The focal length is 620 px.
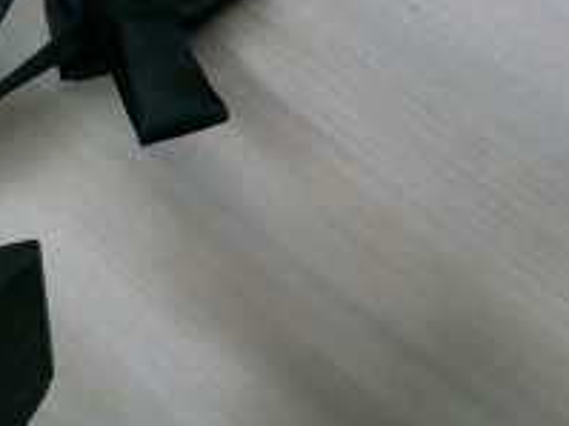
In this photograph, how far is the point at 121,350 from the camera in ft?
0.459

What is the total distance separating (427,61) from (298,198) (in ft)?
0.134

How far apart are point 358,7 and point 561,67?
0.045 m

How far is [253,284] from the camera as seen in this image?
0.137 meters

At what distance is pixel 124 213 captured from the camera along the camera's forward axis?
14.2 cm

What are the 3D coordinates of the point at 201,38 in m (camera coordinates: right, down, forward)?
(-0.019, -0.040, 0.145)

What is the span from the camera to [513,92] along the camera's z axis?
0.440 feet

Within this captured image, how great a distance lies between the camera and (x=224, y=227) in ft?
0.455

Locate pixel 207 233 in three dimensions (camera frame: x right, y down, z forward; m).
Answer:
(-0.017, 0.005, 0.139)

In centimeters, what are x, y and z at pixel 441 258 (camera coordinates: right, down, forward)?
(3.4, 1.0, 13.4)

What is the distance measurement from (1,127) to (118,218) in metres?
0.038

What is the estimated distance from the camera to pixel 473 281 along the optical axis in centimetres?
13.3

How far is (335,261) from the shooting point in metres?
0.136

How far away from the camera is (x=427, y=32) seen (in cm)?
13.6

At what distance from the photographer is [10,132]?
148 millimetres

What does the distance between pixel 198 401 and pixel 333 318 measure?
0.035 metres

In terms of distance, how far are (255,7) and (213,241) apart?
0.054 meters

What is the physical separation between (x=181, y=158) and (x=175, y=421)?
2.33 inches
